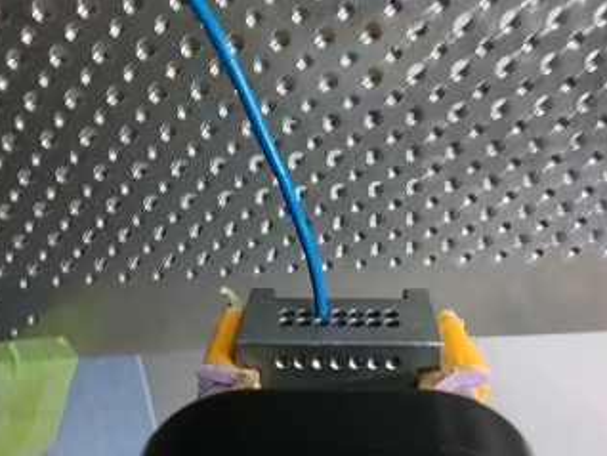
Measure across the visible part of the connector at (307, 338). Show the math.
Physical size ≈ 4.2 cm
Endpoints: (235, 338), (439, 338)
Size in the image = 439 - 235 = 204 px
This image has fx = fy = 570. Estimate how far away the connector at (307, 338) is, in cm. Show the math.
Distance = focal length · physical size / size in the image = 570 · 4.2 / 204 = 11.7 cm
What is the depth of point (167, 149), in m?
0.288
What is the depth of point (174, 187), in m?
0.302
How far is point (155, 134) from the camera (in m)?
0.283
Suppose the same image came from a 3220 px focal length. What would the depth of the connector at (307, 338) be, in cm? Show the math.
Distance = focal length · physical size / size in the image = 3220 · 4.2 / 204 = 66.3 cm
